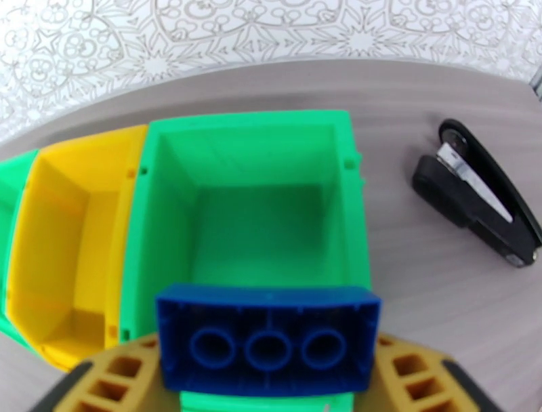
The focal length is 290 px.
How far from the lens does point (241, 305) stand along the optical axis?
66 mm

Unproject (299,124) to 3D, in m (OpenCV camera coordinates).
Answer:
(0.017, -0.046, 0.151)

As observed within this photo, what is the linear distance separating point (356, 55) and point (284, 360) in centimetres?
33.4

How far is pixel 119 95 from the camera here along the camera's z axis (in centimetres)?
28.8

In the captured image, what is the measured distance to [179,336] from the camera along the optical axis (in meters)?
0.072

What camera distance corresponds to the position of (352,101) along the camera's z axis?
0.246 meters

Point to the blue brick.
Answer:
(267, 335)

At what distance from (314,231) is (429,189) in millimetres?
95

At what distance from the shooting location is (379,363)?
66 mm

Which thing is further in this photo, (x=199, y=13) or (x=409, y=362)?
(x=199, y=13)

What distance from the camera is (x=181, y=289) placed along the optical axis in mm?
74

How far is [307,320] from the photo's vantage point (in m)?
0.072

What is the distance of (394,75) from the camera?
10.04 inches

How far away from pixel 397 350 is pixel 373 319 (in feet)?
0.067

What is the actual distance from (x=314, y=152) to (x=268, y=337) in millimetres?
125

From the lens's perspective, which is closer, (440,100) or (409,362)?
(409,362)

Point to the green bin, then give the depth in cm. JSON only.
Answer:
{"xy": [257, 158], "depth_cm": 18.2}

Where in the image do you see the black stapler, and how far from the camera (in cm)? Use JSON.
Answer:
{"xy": [477, 193], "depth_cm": 17.6}

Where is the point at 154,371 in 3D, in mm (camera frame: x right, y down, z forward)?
(-31, 44, 62)

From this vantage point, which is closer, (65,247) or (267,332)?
(267,332)
